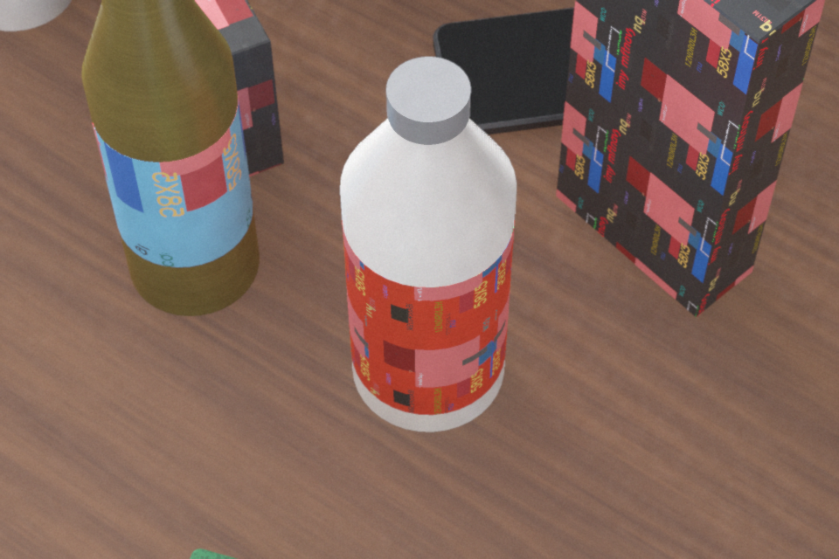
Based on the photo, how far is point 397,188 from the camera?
667mm

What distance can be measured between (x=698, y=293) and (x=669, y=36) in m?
0.144

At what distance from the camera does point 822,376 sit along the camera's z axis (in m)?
0.804

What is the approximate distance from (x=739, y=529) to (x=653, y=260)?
5.13 inches

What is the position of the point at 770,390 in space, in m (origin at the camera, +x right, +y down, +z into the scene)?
(0.154, 0.049, 0.800)

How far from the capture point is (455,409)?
777 millimetres

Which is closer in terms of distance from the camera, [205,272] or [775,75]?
[775,75]

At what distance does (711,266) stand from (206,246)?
0.218 m

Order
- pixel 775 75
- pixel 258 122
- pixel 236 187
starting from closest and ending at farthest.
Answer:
pixel 775 75, pixel 236 187, pixel 258 122

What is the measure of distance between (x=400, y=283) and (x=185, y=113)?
0.107 metres

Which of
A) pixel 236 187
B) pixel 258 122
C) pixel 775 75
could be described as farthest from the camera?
pixel 258 122

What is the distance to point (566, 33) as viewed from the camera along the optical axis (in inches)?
35.57

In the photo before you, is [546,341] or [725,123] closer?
[725,123]

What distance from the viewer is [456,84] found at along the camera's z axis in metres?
0.649

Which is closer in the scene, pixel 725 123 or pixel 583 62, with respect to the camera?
pixel 725 123

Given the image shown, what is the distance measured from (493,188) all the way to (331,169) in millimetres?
202

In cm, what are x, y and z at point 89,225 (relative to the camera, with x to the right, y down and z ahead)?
(-15.4, -2.5, 85.0)

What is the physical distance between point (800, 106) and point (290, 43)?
0.254 meters

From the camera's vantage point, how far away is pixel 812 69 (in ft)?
2.955

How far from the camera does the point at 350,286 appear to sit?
0.730m

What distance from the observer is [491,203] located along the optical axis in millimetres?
679

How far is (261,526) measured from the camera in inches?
30.12

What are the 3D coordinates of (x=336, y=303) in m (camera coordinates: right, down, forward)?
(-0.037, 0.011, 0.826)
